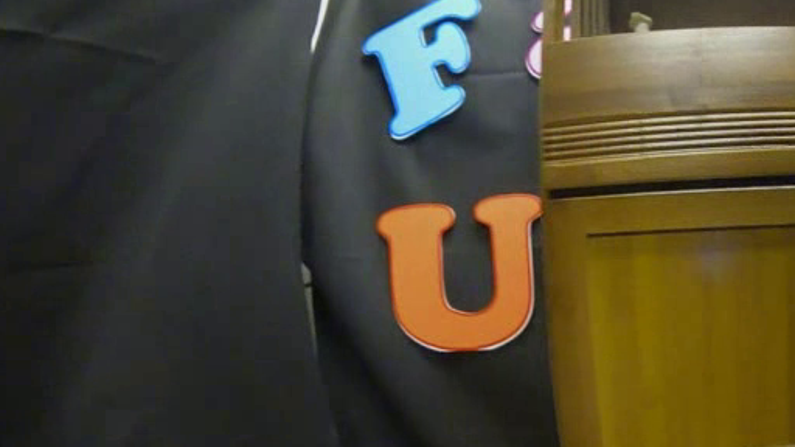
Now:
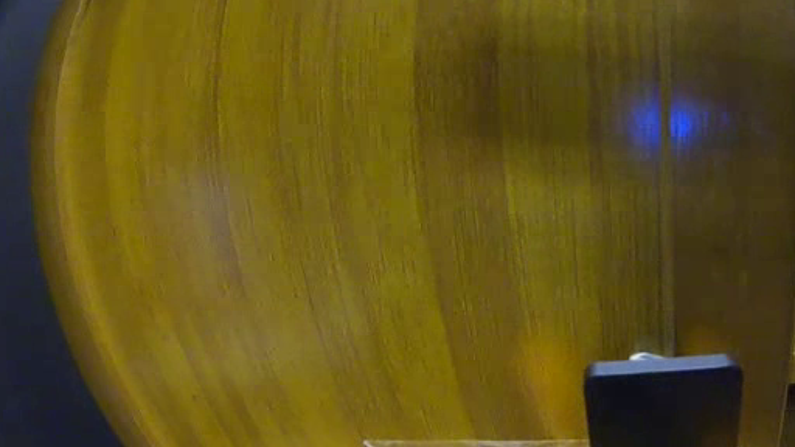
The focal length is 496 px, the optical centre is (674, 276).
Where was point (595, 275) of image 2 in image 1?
out of view
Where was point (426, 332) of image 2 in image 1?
out of view
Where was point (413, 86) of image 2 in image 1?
out of view
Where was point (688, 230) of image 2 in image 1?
out of view
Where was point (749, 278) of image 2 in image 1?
out of view
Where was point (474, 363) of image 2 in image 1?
out of view
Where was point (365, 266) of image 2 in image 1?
[784, 379]
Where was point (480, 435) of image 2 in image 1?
out of view
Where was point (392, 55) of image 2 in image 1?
out of view
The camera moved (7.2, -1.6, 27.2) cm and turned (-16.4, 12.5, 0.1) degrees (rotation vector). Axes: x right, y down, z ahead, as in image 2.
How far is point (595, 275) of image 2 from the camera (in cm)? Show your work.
Same point in image 1: out of view, so can't triangulate
Depth ≈ 11.1 cm
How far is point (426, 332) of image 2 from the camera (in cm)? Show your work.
Same point in image 1: out of view, so can't triangulate
Depth ≈ 10.8 cm
